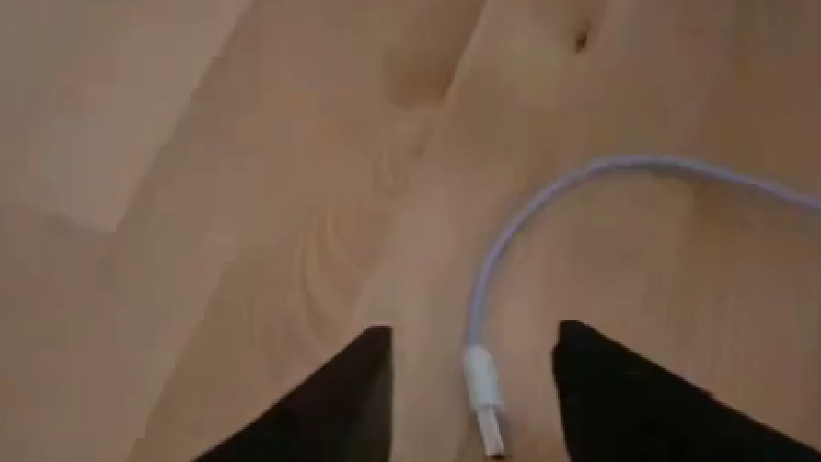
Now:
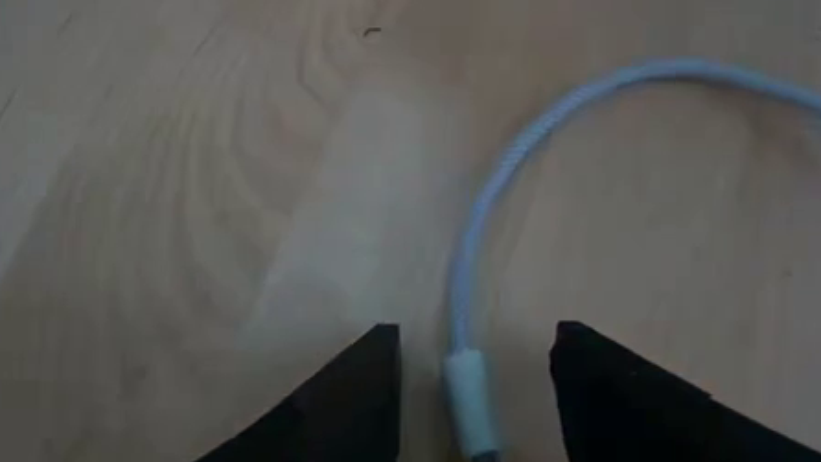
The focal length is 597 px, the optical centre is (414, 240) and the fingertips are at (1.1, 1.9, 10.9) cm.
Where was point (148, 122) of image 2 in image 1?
[283, 221]
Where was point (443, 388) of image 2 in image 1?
[468, 372]
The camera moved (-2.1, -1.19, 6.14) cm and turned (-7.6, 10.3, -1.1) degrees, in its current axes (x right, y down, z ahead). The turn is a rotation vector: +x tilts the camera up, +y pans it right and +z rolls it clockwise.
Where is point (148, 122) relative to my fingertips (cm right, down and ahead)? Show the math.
Same point in image 1: (283, 221)
Lens distortion: small, but the parallax is too slight for a reliable depth
Depth ≈ 11.3 cm
Right of the camera = (x - centre x) * depth / focal length = (148 - 414) * 11.3 / 597 = -5.0 cm
Down from the camera = (y - centre y) * depth / focal length = (122 - 240) * 11.3 / 597 = -2.2 cm
Offset = (right, down, depth) - fingertips = (-5.0, -2.2, 11.3) - (1.1, 1.9, 10.9) = (-6.1, -4.1, 0.4) cm
Would the fingertips close on that exact spot? no
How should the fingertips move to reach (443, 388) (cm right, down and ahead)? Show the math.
Same point in image 1: (468, 372)
Lens distortion: small
Corrected for the turn = (468, 372) rotated by (7.6, -10.3, 1.1) degrees = (358, 291)
Parallax in y = 291 - 388 = -97 px
Pixels from centre = 291 - 240 = 51 px
Depth = (focal length * move down - pixels from centre * move ahead) / parallax = (597 * (-1.19) - 51 * 6.14) / (-97) = (-710.43 - 313.14) / (-97) = -1023.57 / (-97) = 10.6 cm
Right of the camera = (x - centre x) * depth / focal length = (443 - 414) * 10.6 / 597 = 0.5 cm
Down from the camera = (y - centre y) * depth / focal length = (388 - 240) * 10.6 / 597 = 2.6 cm
Offset = (right, down, depth) - fingertips = (0.5, 2.6, 10.6) - (1.1, 1.9, 10.9) = (-0.6, 0.7, -0.3) cm
Would the fingertips close on that exact spot? yes
